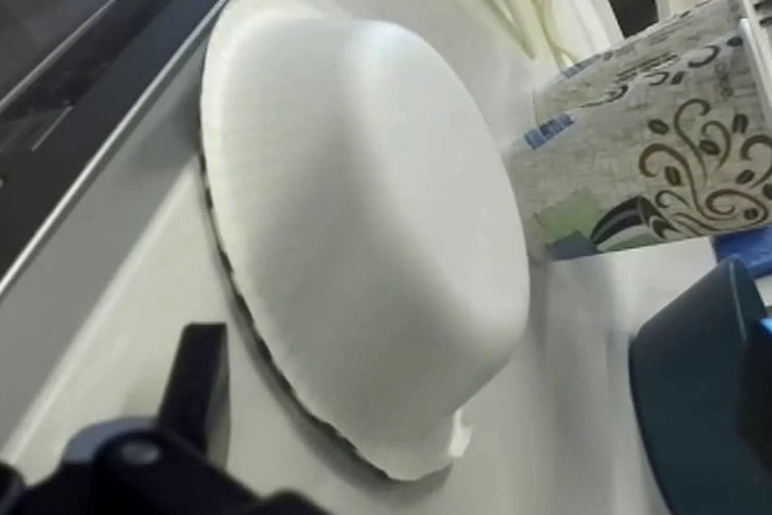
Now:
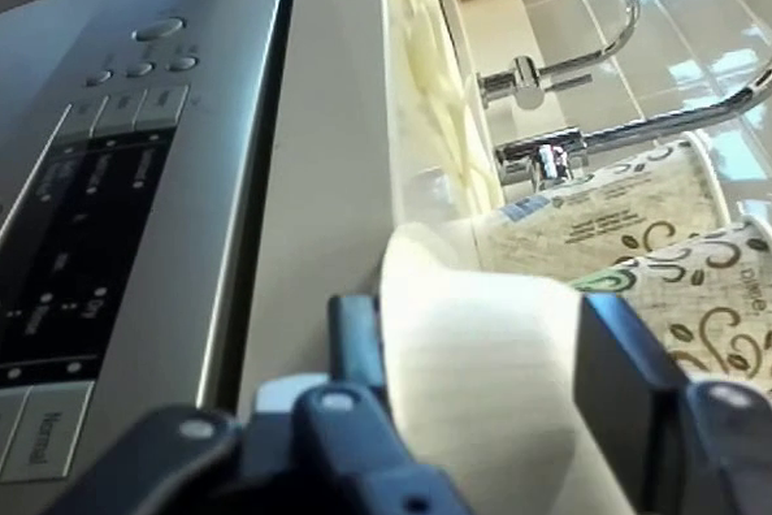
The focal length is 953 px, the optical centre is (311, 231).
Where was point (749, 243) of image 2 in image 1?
[728, 43]
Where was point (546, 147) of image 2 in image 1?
hidden
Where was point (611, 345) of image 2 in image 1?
on the gripper
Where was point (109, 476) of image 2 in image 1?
on the gripper
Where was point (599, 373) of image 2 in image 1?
on the gripper
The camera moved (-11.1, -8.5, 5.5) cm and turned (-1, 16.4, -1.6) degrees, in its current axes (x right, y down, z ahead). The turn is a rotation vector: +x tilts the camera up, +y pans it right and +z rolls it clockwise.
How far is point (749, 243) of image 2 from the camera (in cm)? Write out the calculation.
In image 1: (728, 43)
Lens distortion: small
With the camera's turn undone = (728, 43) rotated by (1, -16.4, 1.6) degrees = (438, 48)
Parallax in x = 438 - 749 = -311 px
Pixels from centre = 438 - 311 = 127 px
Depth = (focal length * move right - pixels from centre * move ahead) / parallax = (953 * (-11.1) - 127 * 5.5) / (-311) = (-10578.3 - 698.5) / (-311) = -11276.8 / (-311) = 36.3 cm
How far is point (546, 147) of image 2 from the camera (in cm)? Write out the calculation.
In image 1: hidden, so can't triangulate
Estimated depth ≈ 118.1 cm
